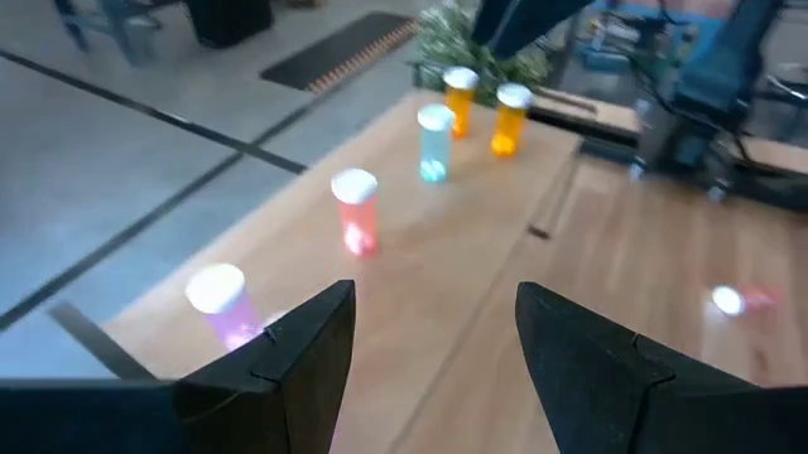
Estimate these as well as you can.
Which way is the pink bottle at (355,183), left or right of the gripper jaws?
Left, as far as I can tell.

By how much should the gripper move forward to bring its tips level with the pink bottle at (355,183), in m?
0.162 metres from the fingertips.

